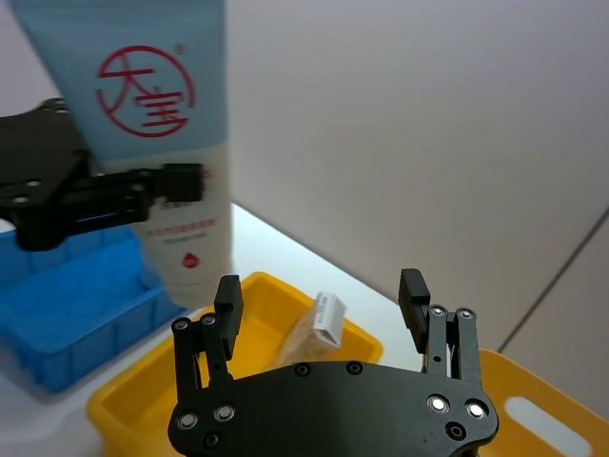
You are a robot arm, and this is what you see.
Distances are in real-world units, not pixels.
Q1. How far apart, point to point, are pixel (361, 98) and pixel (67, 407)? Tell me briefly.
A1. 494 mm

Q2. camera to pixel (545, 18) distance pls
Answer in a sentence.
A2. The camera is 390 mm from pixel (545, 18).

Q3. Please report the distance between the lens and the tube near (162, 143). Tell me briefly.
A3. Depth: 158 mm.

